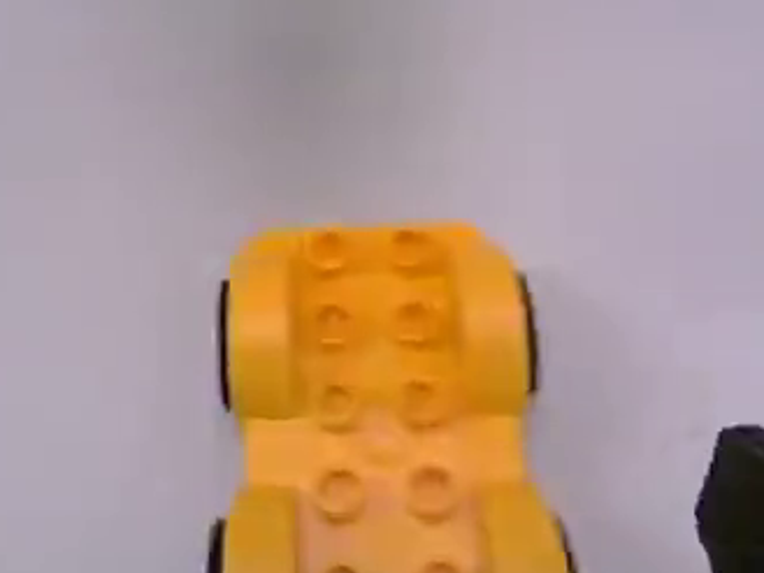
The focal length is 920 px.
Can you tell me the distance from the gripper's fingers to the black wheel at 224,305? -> approximately 8.4cm
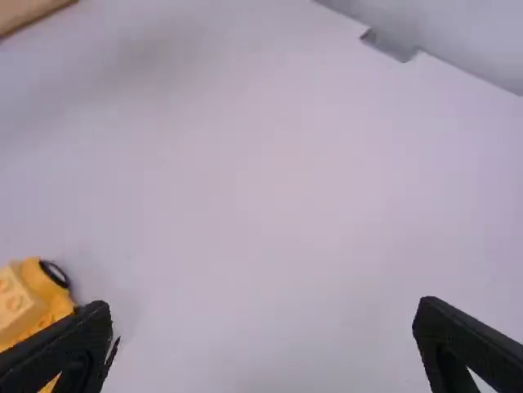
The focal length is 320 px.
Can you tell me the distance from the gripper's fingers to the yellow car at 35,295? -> approximately 19.1cm
